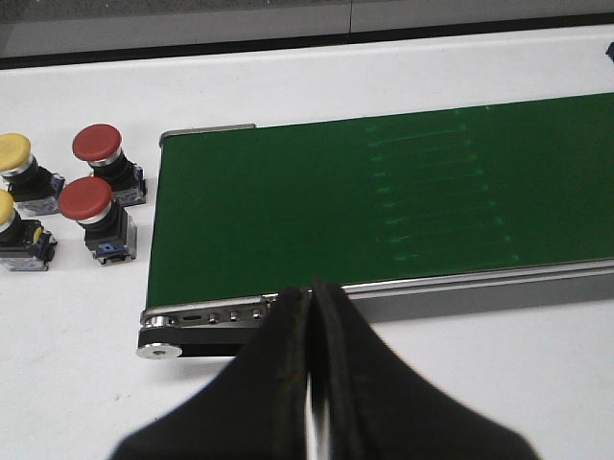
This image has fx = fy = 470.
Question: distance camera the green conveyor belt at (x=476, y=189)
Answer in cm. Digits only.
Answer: 34.9

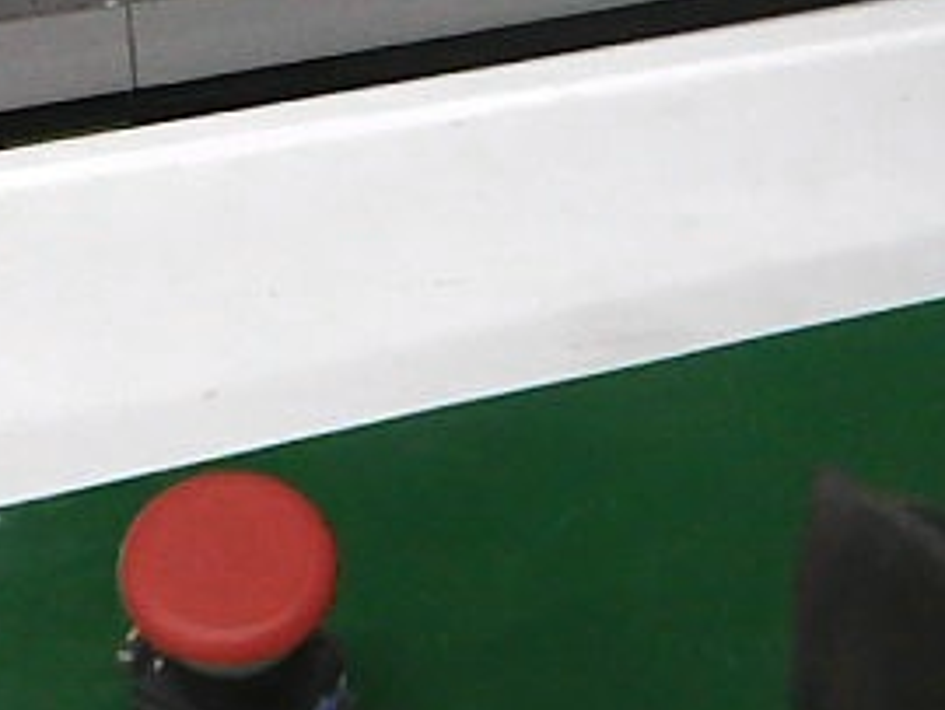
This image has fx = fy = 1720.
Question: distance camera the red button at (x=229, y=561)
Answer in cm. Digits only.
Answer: 30.4

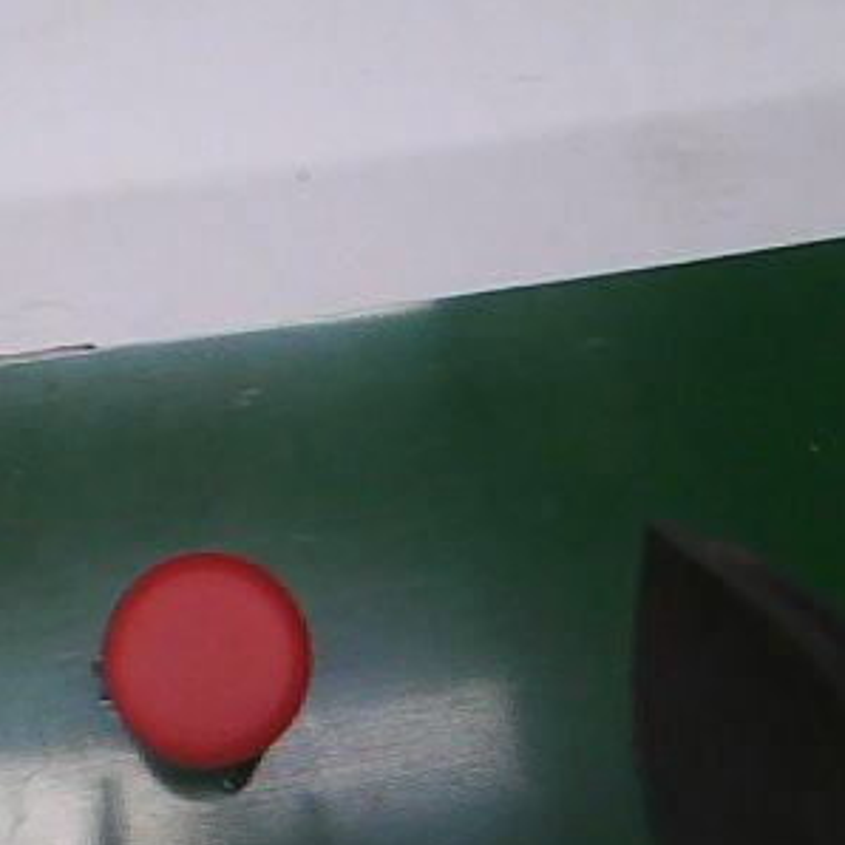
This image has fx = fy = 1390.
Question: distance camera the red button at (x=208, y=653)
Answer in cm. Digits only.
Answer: 26.5

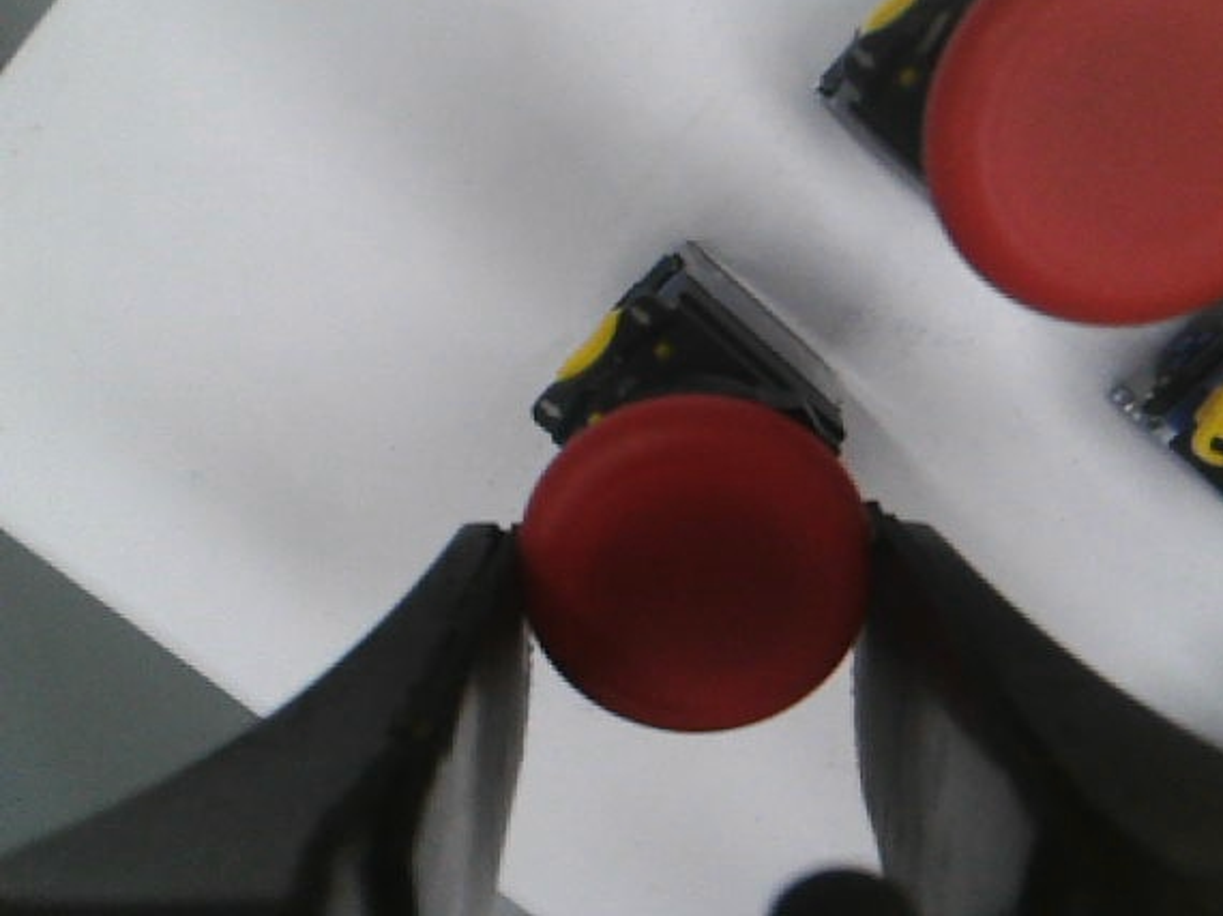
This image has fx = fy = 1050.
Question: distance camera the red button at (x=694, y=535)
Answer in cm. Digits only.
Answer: 10.6

